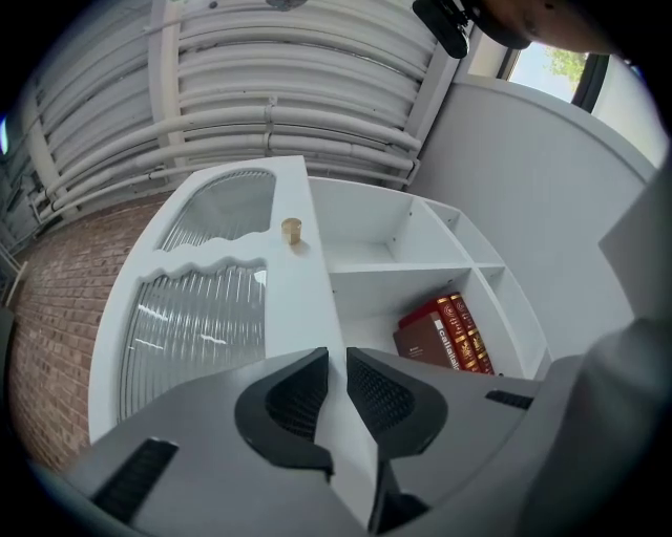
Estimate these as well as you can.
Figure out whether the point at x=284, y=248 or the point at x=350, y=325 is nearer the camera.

The point at x=284, y=248.

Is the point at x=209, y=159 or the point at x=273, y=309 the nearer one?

The point at x=273, y=309.

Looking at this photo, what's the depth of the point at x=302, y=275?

143 millimeters.

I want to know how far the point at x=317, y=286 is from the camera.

140 millimeters.

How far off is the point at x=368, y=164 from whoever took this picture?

1015 millimeters.

